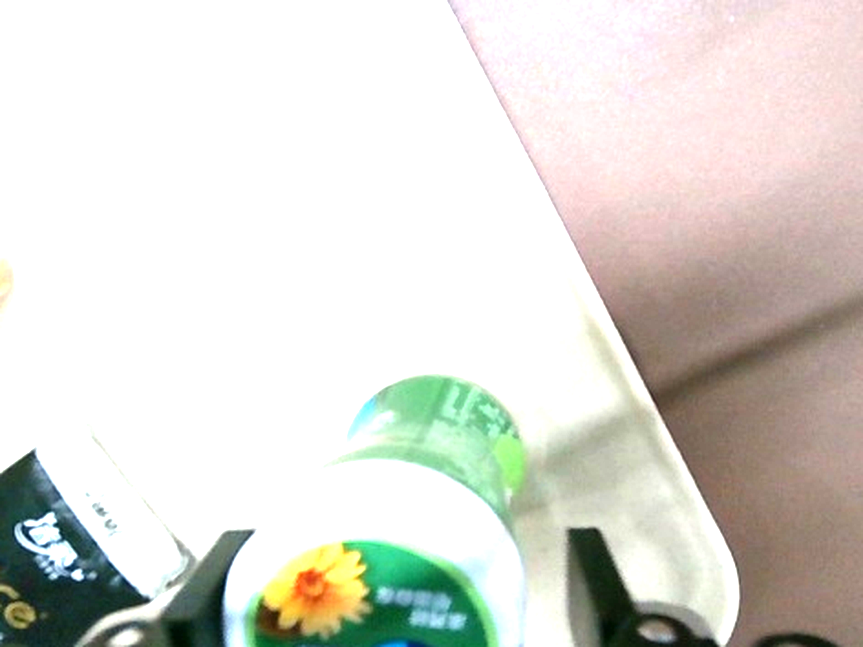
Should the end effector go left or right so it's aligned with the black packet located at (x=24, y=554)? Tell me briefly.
Left, I think.
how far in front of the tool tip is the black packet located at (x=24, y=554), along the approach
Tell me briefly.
Roughly 34 mm ahead of the tips.
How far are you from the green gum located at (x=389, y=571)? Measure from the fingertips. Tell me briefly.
It measures 36 mm.
